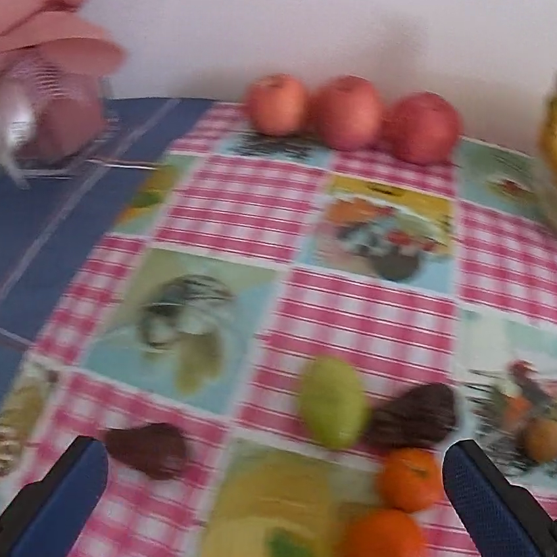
Since the orange at column 383, row 544 won't move, the pink bouquet must go to the right in the image to meet it.
Going from the green fruit at column 332, row 399 to the orange at column 383, row 544 in camera left/right, up/down and forward/back terms: 2 centimetres right, 6 centimetres down and 4 centimetres back.
In image terms, the vertical direction the green fruit at column 332, row 399 must move to reach the pink bouquet is up.
